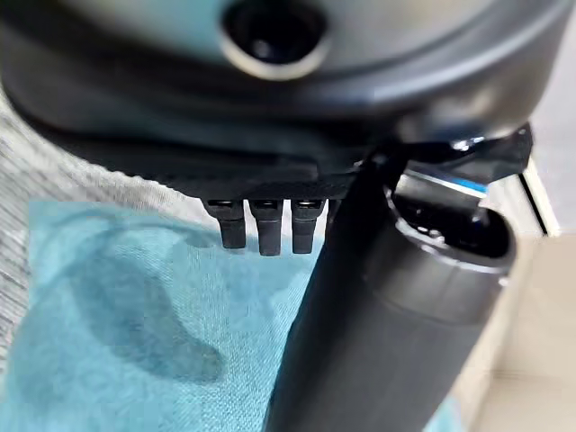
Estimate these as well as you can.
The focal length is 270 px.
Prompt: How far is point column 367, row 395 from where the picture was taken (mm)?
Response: 74 millimeters

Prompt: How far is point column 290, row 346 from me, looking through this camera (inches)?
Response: 3.5 inches

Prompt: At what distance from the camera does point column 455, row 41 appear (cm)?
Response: 4.5 centimeters

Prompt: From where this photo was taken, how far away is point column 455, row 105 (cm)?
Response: 5.3 centimeters

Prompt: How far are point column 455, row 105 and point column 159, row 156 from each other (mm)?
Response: 65 millimeters

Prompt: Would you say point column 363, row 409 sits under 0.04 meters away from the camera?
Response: No

